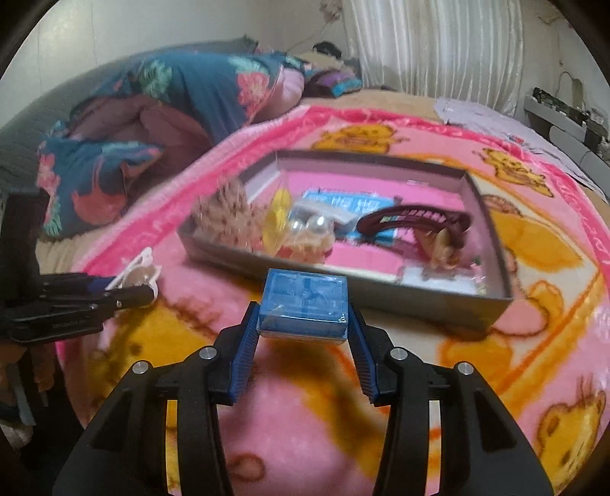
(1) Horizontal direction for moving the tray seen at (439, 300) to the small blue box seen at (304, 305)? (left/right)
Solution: left
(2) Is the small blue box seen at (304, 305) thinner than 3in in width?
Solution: yes
